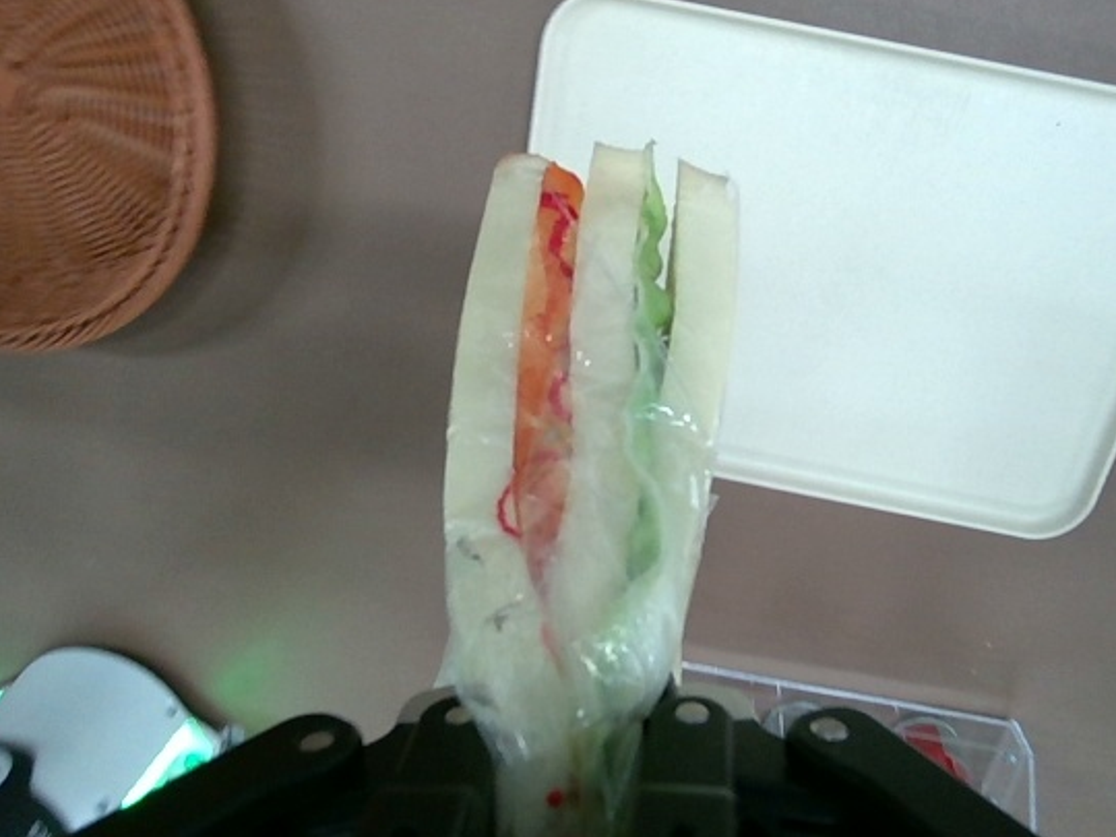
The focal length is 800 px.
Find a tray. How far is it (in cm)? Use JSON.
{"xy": [972, 280], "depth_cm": 46.4}
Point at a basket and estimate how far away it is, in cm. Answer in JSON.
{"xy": [83, 135], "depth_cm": 46.3}
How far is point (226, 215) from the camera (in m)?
0.489
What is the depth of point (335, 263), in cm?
49.5
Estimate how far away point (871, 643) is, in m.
0.557
